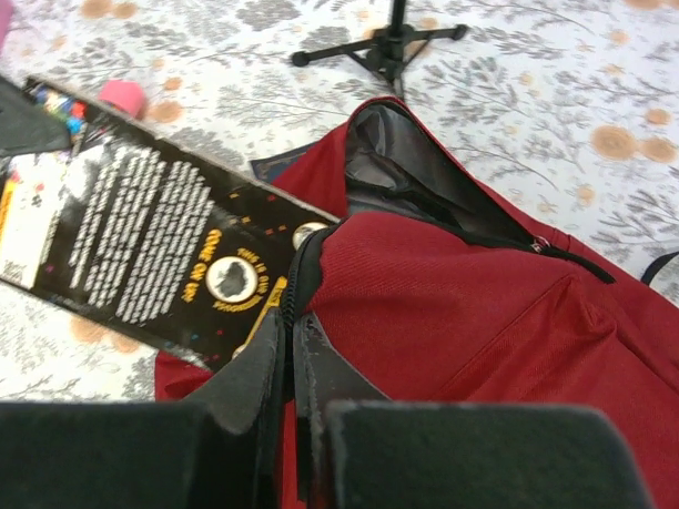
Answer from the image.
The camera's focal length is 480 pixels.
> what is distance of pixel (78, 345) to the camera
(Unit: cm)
41.4 cm
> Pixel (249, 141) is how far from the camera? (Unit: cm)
49.5 cm
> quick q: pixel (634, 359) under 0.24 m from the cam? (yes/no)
no
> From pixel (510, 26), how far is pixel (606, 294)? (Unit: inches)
13.8 in
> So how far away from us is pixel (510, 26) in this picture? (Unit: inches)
21.6 in
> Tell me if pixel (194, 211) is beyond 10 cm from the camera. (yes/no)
yes
